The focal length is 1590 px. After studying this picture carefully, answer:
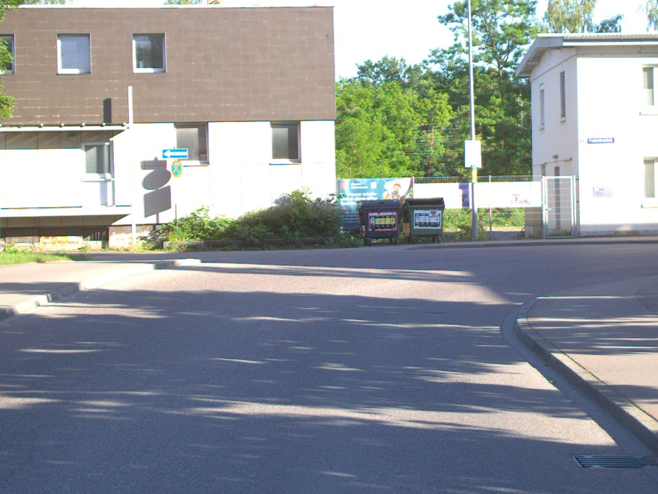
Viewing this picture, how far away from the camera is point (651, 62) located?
2037 inches

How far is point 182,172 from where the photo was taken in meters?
50.2

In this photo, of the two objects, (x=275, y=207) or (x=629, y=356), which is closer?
(x=629, y=356)

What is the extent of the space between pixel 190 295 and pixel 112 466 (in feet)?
51.5

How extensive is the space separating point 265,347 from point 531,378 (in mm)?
3536

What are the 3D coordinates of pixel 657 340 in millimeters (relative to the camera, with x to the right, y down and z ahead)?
(3239, 917, 15610)

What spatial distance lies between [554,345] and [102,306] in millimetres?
9084

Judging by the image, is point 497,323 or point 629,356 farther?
point 497,323

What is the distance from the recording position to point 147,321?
20.0 m

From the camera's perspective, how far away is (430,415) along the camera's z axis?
1137 cm

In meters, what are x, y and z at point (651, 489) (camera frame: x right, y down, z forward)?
(1.74, 1.30, 8.54)

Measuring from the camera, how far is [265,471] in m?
9.04

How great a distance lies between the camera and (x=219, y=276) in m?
30.0

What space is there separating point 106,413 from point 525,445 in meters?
3.25

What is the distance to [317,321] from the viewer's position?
19.7 m

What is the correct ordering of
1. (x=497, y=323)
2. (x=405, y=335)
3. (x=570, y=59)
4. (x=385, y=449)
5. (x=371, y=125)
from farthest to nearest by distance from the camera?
1. (x=371, y=125)
2. (x=570, y=59)
3. (x=497, y=323)
4. (x=405, y=335)
5. (x=385, y=449)

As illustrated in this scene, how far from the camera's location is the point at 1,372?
1465cm

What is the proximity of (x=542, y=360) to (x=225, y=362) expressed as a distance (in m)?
3.02

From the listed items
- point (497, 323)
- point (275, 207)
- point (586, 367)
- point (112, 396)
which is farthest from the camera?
point (275, 207)

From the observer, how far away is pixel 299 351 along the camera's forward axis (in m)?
16.0

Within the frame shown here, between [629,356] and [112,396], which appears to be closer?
[112,396]

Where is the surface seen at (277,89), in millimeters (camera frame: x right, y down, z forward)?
(-1624, -4960, 50395)

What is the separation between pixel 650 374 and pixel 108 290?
14688mm
